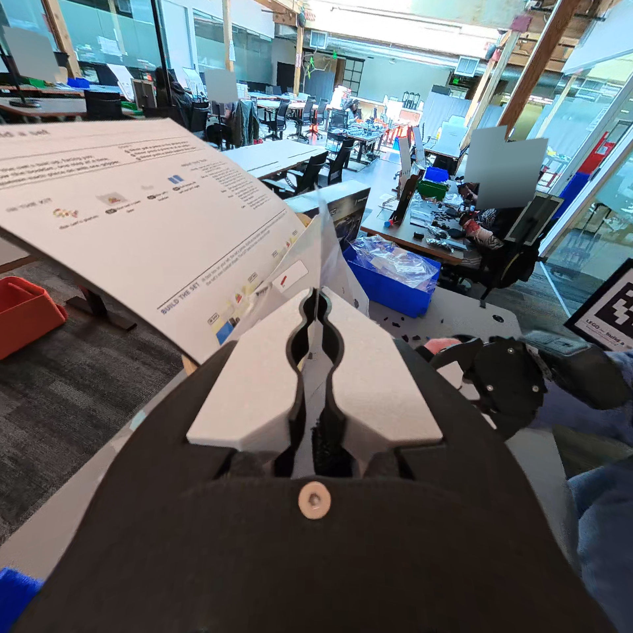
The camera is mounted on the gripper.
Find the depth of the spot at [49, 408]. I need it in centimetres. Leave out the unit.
137

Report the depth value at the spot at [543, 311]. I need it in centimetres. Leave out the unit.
284

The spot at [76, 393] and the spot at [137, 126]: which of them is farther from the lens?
spot at [76, 393]

